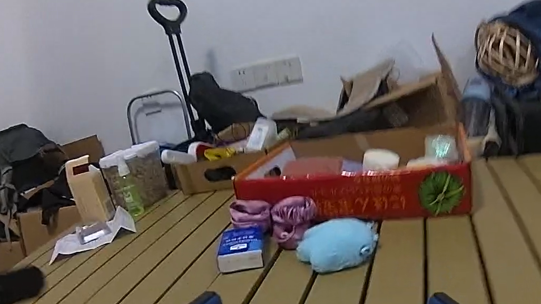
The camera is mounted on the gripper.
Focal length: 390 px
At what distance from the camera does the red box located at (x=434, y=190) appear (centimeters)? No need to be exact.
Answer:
Approximately 47 centimeters
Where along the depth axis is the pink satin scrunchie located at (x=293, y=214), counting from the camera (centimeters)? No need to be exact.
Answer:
Approximately 49 centimeters
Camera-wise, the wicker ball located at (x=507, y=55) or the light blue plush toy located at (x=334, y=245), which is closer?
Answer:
The light blue plush toy
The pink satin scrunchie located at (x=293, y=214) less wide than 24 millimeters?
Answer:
No
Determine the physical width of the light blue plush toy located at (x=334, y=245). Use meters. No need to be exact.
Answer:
Approximately 0.06 meters
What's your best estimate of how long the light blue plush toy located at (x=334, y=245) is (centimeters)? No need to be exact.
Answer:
Approximately 9 centimeters
